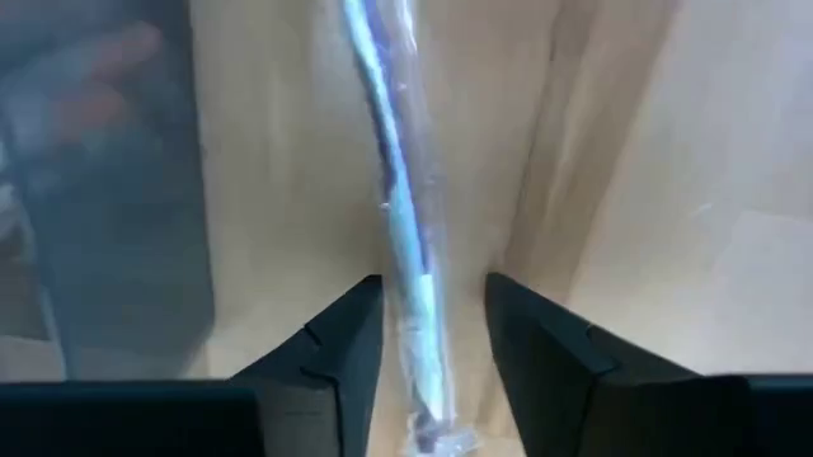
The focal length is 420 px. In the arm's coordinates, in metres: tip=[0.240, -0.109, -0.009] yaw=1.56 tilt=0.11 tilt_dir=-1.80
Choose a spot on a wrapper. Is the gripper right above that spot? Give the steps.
Wrapper: pixel (379, 19)
Going straight down, the gripper lands at: (444, 293)
Error right in the picture ~ -0.017 m
Error up in the picture ~ 0.066 m
Picture right, in the arm's axes = (cos(yaw), sin(yaw)) = (cos(1.56), sin(1.56)) = (0.011, 1.000)
Picture up, in the arm's axes = (-sin(yaw), cos(yaw)) = (-1.000, 0.011)
Move = error right * picture right + error up * picture up = -0.017 * (0.011, 1.000) + 0.066 * (-1.000, 0.011) = (-0.066, -0.016) m
Goal = tip + move = (0.240, -0.109) + (-0.066, -0.016) = (0.174, -0.125) m
Length of the move = sqrt((-0.066)**2 + (-0.016)**2) = 0.068 m
Lined up (within 0.02 m)? 0.068 >= 0.02, so no
